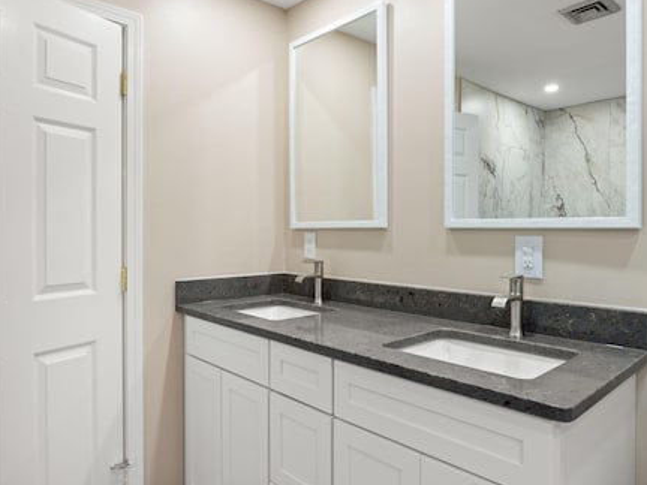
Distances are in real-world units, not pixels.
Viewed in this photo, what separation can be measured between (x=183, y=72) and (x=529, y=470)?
199 centimetres

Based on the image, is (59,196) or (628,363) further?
(59,196)

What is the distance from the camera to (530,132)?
149 centimetres

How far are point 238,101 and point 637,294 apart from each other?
6.13 feet

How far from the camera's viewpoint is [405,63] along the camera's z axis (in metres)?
1.87

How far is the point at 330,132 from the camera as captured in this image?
2.23 m

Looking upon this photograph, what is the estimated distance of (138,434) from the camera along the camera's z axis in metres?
1.99

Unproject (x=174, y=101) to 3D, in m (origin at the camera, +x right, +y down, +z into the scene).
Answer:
(-0.65, -0.62, 2.08)

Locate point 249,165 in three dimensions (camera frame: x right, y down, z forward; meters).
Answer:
(-0.37, -0.39, 2.36)

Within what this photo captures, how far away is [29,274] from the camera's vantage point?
166 centimetres

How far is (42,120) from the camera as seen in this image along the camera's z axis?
168 centimetres

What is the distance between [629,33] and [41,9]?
1.90 meters

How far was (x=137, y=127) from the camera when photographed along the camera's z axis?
1.96 meters

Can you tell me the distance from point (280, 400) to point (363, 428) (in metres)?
0.38

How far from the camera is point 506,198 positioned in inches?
61.6

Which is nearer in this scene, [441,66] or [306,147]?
[441,66]

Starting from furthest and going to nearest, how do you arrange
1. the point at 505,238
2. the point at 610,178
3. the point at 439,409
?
1. the point at 505,238
2. the point at 610,178
3. the point at 439,409

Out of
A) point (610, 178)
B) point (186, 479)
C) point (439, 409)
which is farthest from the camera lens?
point (186, 479)

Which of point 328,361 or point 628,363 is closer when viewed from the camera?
point 628,363

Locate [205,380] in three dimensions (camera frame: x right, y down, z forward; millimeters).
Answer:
(-480, 571, 1977)

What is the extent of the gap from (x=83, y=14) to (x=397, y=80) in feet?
4.01

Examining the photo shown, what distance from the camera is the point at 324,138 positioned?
7.44 feet

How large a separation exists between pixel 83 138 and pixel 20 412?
0.98 m
